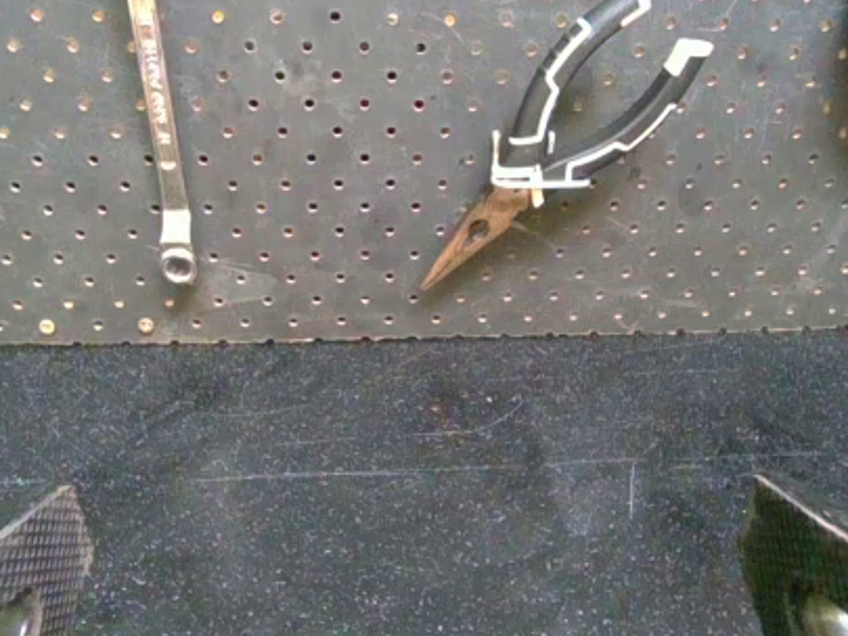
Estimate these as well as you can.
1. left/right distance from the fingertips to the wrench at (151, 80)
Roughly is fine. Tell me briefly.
Just about 0.12 m left.
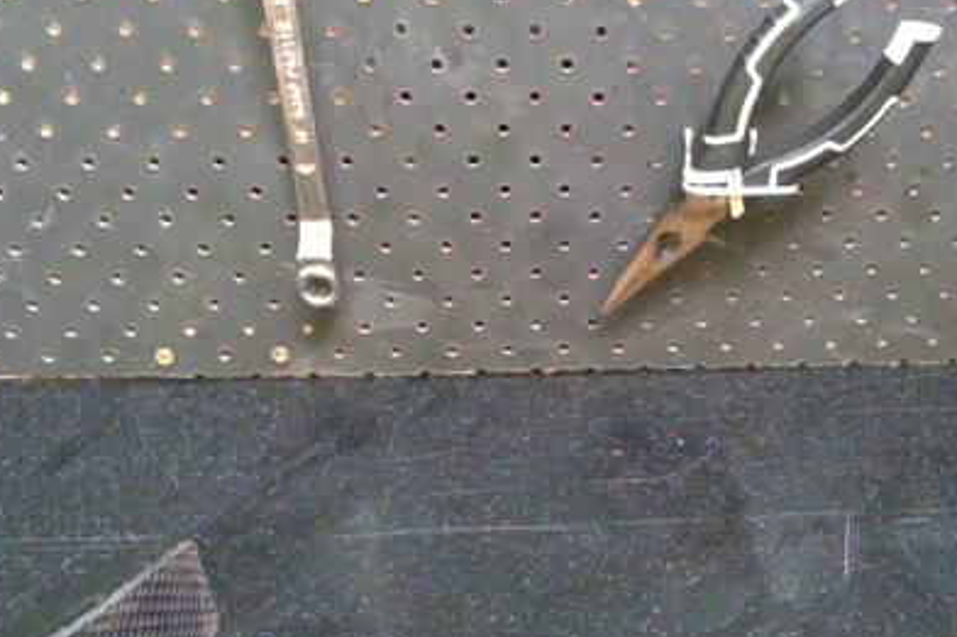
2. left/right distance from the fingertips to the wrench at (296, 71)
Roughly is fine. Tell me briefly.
Just about 0.12 m left.
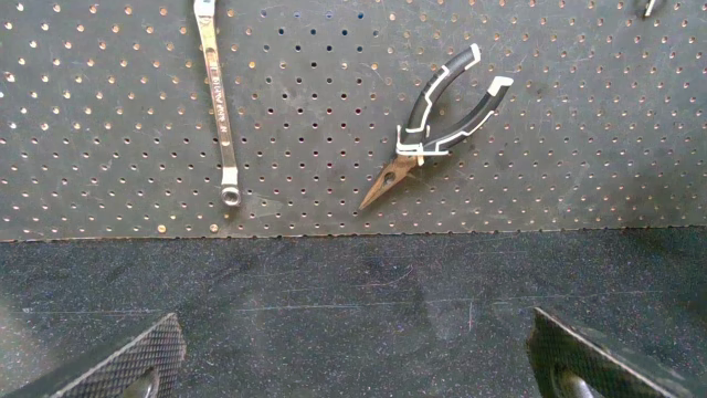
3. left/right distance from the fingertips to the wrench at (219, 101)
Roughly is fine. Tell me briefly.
Just about 0.12 m left.
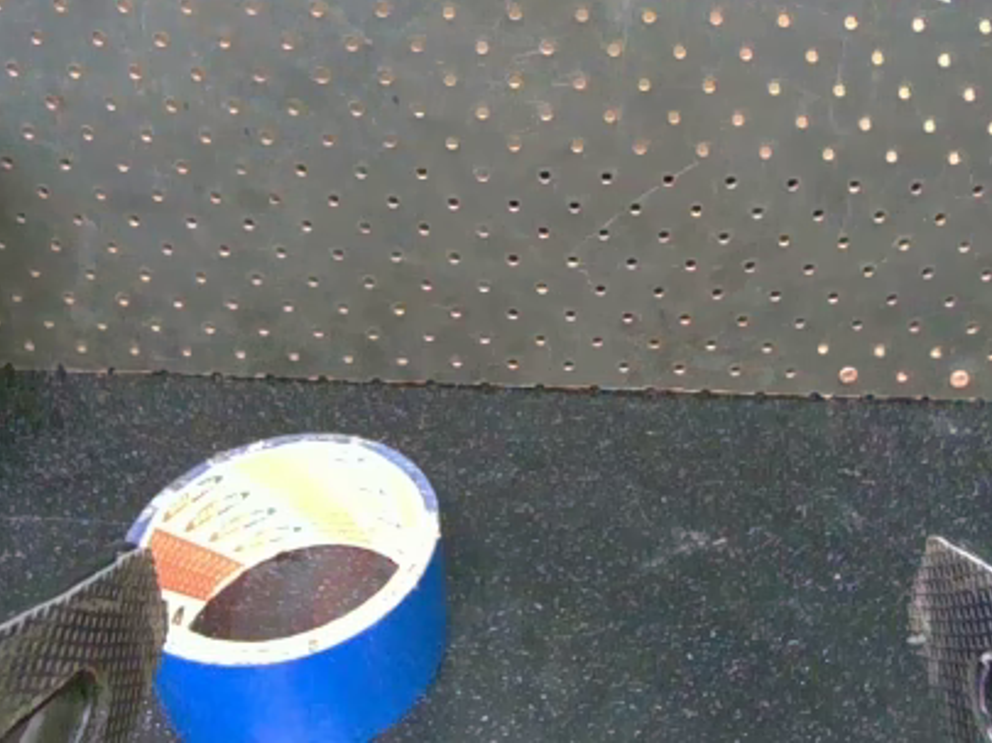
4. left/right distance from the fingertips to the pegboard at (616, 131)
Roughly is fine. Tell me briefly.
Just about 0.03 m right.
